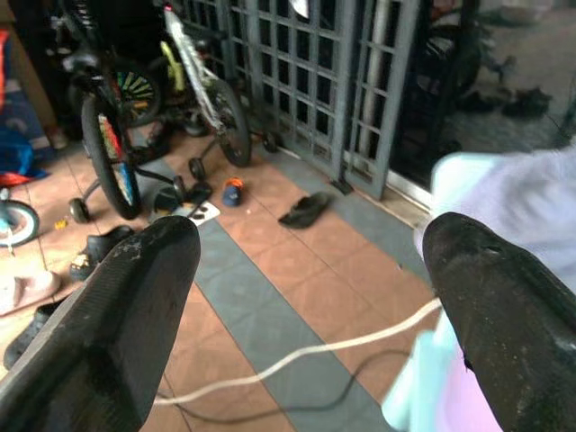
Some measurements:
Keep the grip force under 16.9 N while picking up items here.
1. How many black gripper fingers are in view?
There are two black gripper fingers.
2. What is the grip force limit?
16.9 N
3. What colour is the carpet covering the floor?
No carpet; the floor is tiled.
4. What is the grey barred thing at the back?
A metal grille gate.
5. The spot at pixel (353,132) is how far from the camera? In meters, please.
1.33 m
